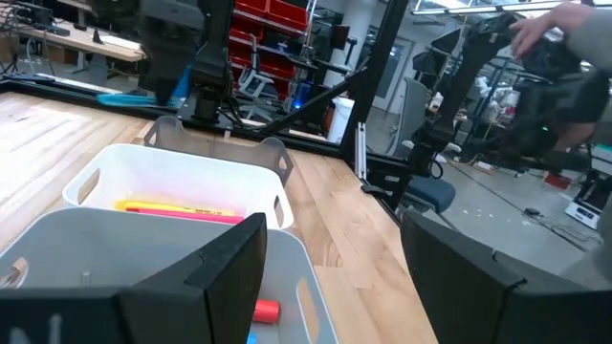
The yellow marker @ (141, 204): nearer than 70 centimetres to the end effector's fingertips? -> Yes
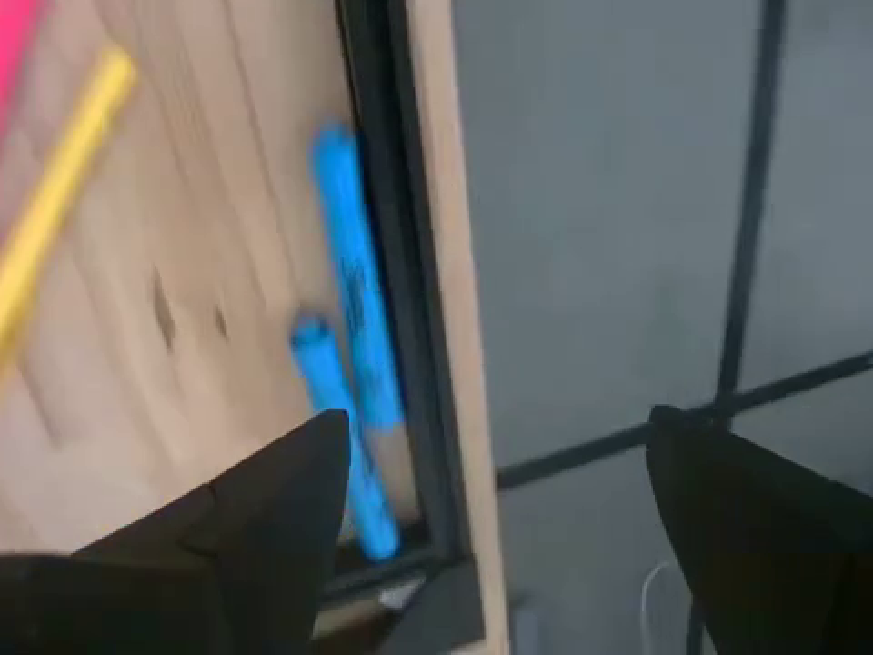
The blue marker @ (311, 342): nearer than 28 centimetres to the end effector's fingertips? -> Yes
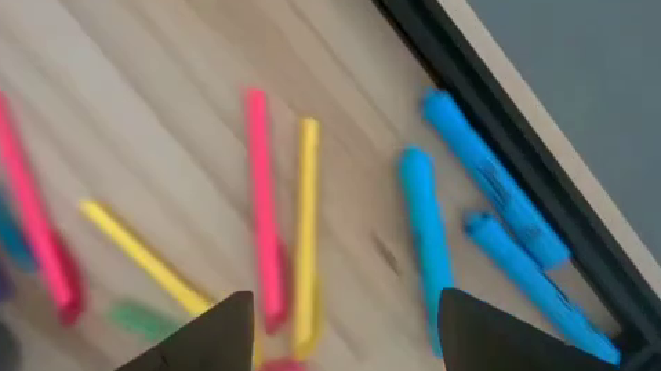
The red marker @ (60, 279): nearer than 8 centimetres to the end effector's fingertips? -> No
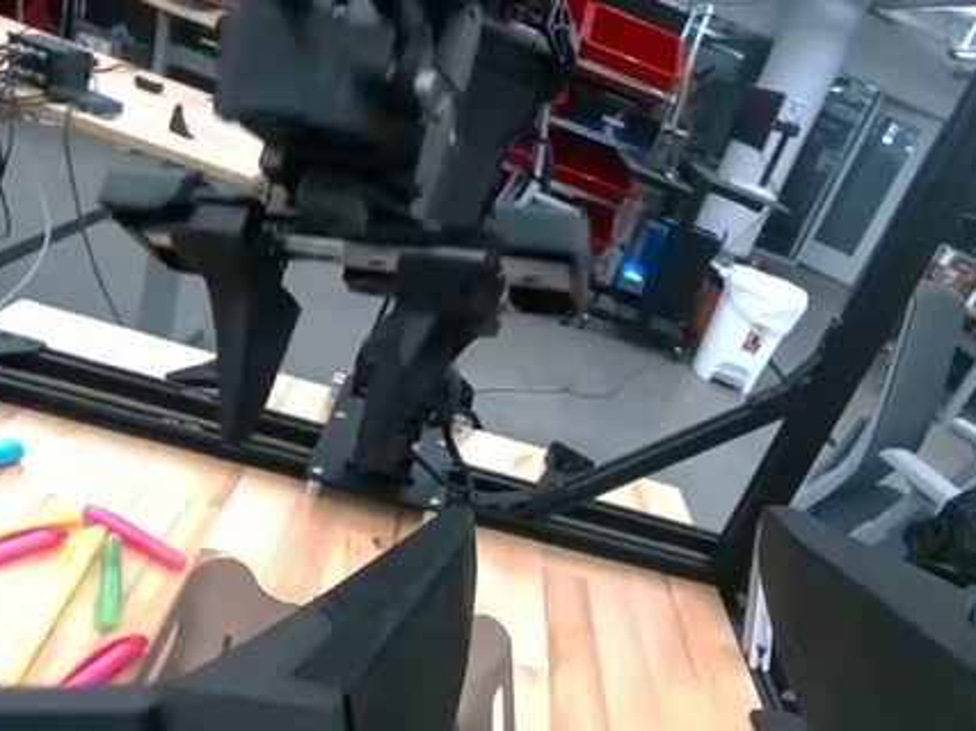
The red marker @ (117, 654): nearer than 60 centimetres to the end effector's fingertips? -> Yes
